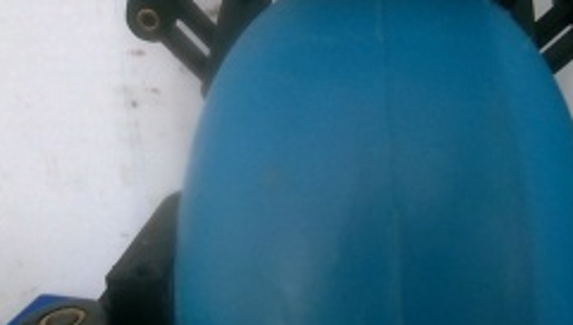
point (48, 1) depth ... 12 inches.
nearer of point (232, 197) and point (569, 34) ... Point (232, 197).
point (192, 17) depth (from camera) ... 5 inches.
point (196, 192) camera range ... 3 inches.
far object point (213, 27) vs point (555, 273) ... Point (213, 27).
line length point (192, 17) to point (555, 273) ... 4 inches.
